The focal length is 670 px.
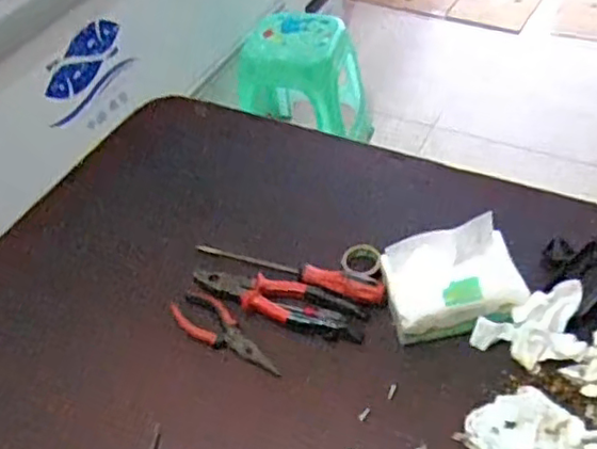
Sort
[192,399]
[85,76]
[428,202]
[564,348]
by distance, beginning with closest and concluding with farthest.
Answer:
1. [564,348]
2. [192,399]
3. [428,202]
4. [85,76]

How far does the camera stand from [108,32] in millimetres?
1499

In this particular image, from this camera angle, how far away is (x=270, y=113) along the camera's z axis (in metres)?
1.954

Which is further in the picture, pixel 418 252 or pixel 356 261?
pixel 356 261

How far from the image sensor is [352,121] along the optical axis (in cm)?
204.5

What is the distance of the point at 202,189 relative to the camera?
0.966 meters

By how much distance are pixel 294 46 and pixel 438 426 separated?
130.2cm

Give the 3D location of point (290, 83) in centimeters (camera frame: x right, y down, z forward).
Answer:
(-2.1, -37.9, 178.0)

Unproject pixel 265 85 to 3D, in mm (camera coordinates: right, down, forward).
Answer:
(-89, -382, 1824)

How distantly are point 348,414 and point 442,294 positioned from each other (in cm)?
15.4

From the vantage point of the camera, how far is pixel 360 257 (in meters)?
0.800

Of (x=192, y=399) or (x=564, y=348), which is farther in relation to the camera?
(x=192, y=399)

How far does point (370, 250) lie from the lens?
79.9 cm

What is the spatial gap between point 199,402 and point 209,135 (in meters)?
0.398

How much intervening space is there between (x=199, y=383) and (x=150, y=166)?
371 millimetres

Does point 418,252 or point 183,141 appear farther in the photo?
point 183,141

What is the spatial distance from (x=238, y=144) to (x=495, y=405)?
1.644ft

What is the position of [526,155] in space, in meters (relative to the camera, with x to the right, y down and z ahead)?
(0.667, -0.203, 1.915)

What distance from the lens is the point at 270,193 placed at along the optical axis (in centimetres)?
96.2

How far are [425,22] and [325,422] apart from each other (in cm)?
205.6

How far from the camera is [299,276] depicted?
78.8 cm

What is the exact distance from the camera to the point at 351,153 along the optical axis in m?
0.931

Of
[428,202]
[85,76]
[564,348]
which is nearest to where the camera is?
[564,348]
